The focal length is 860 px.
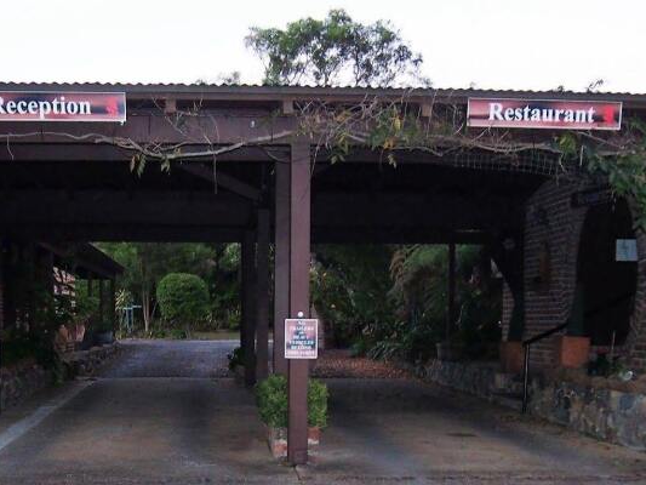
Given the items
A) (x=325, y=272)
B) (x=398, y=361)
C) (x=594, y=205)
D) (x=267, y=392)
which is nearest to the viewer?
(x=267, y=392)

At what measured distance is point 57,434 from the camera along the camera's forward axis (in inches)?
373

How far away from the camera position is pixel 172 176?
40.9ft

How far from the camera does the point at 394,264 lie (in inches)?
831

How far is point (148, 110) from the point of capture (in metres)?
7.66

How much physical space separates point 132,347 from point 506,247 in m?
16.9

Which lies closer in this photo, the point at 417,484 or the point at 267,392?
the point at 417,484

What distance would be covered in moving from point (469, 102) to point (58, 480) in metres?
4.68

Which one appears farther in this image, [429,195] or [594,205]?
[429,195]

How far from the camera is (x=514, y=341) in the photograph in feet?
41.8

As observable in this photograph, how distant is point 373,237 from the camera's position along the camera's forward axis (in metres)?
15.7

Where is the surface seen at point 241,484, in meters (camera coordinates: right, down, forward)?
(-0.64, 1.92, 6.82)

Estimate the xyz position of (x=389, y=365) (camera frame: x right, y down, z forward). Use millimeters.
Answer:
(1582, 2922, 20471)

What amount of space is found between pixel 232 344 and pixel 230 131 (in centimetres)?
2138

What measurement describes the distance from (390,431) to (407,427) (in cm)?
41

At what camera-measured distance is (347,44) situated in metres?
28.6

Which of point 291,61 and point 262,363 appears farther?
point 291,61

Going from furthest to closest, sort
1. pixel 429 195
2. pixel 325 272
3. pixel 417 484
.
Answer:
pixel 325 272
pixel 429 195
pixel 417 484

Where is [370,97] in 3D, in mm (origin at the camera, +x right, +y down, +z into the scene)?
(409, -1253, 7454)

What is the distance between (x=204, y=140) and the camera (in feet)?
25.1

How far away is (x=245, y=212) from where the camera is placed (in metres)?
14.1

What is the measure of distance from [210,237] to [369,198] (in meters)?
3.59

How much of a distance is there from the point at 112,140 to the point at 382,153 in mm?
2476
